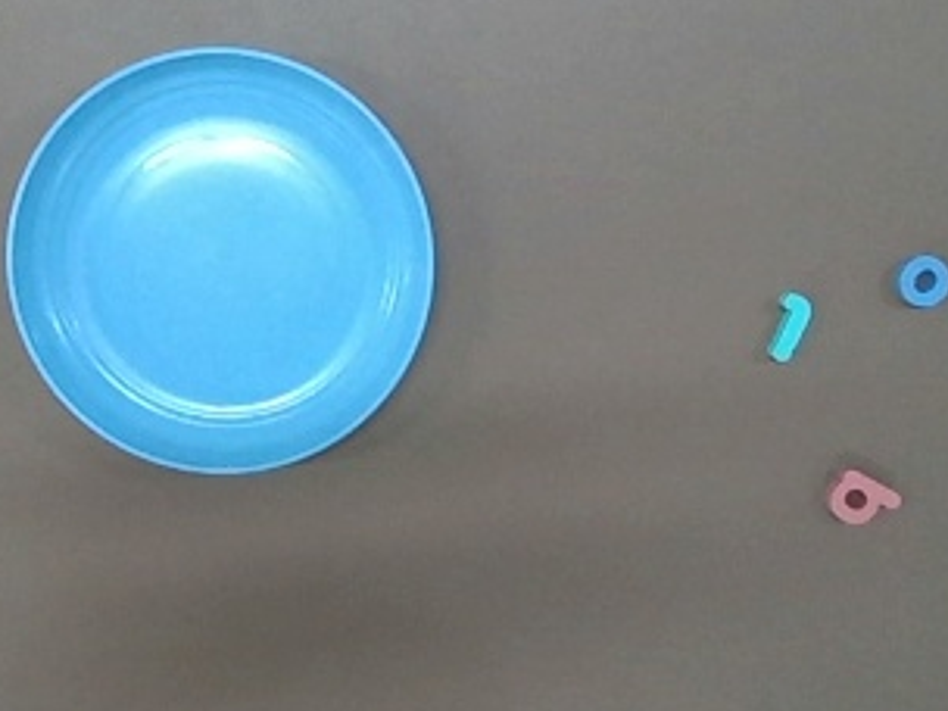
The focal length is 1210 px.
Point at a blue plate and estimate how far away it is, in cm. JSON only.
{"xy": [219, 226], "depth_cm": 57.6}
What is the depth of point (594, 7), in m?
0.56
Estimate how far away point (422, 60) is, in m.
0.57
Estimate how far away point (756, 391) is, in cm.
59.3
